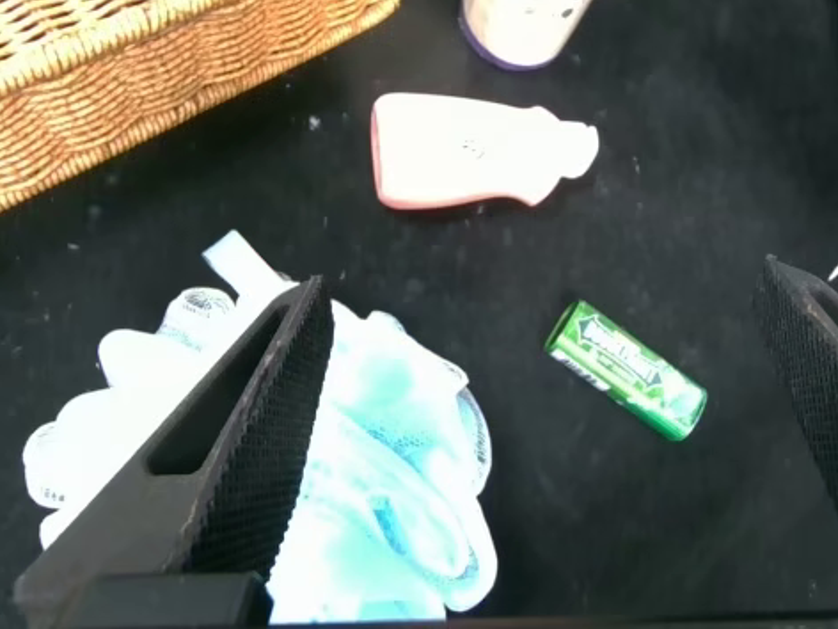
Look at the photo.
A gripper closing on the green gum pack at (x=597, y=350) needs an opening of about 29 millimeters.
